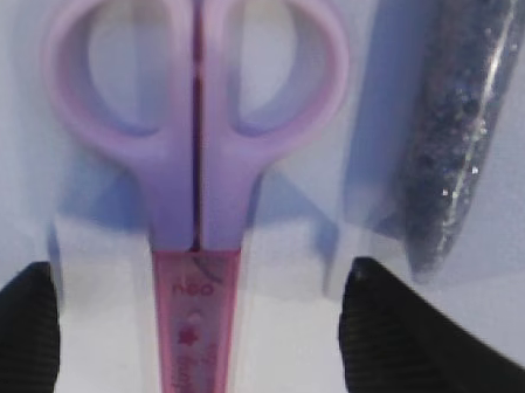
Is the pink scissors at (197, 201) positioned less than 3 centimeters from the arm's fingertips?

yes

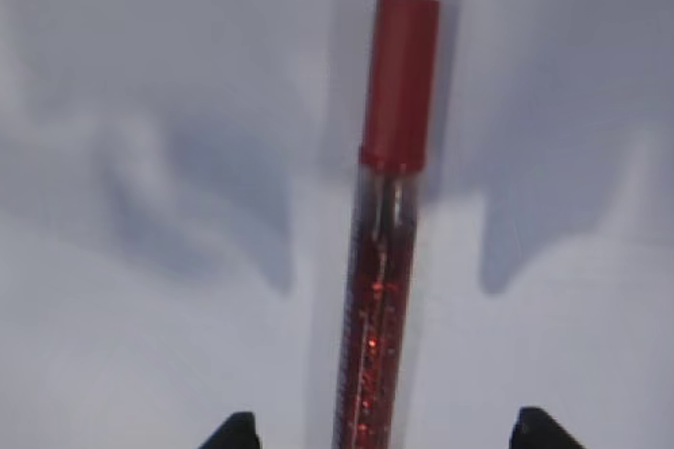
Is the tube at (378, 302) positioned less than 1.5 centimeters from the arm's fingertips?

no

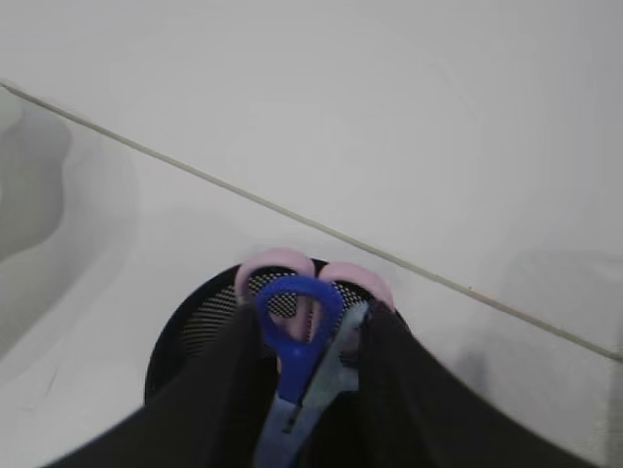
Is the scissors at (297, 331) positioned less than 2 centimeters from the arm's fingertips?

no

